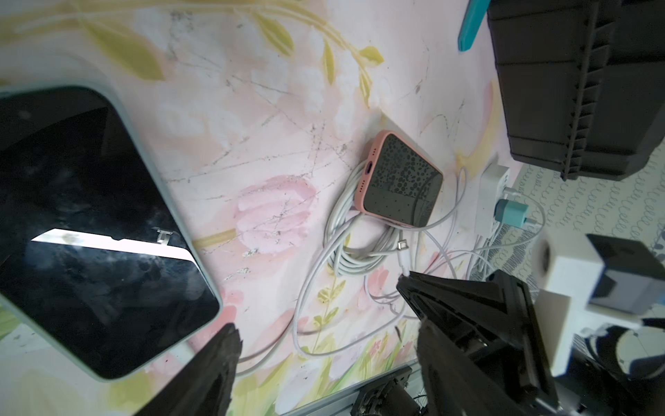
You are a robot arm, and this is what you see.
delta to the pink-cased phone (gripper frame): 4.2 cm to the right, 3.2 cm up, 14.0 cm forward
